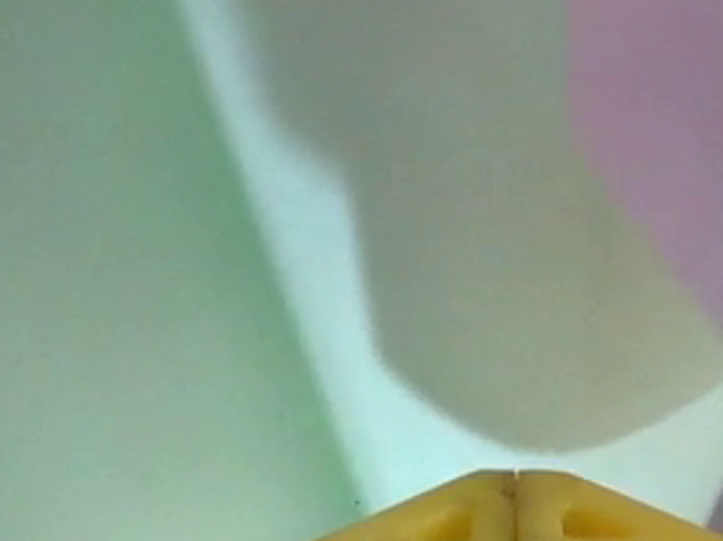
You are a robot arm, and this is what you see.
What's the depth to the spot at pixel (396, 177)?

13.2cm

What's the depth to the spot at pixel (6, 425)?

10.7cm

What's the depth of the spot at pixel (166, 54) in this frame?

10.9cm

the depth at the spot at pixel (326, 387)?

13.1cm

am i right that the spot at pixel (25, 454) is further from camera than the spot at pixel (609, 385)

No

